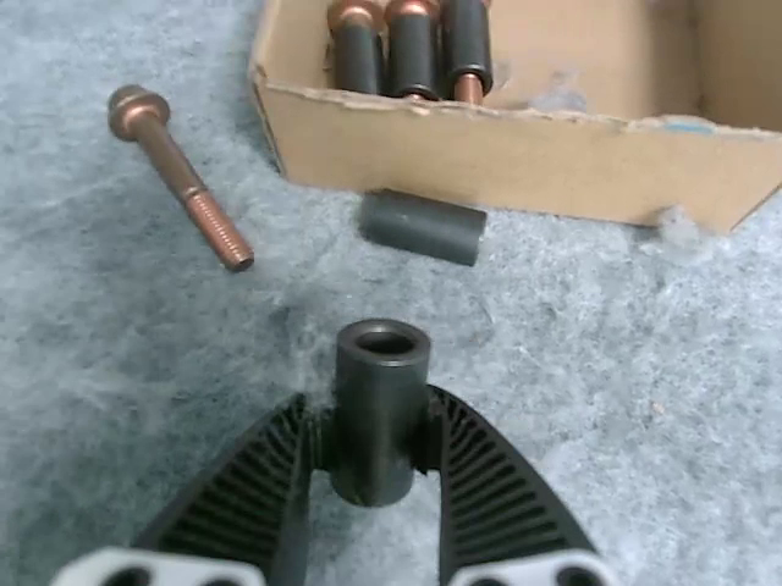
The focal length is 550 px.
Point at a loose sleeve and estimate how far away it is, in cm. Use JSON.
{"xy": [424, 227], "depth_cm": 16.6}
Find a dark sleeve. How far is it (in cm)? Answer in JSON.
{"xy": [380, 396], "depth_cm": 10.4}
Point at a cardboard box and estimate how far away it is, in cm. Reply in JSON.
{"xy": [513, 147], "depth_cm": 15.3}
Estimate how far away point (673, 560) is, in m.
0.14
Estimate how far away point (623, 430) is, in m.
0.15
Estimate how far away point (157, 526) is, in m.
0.08
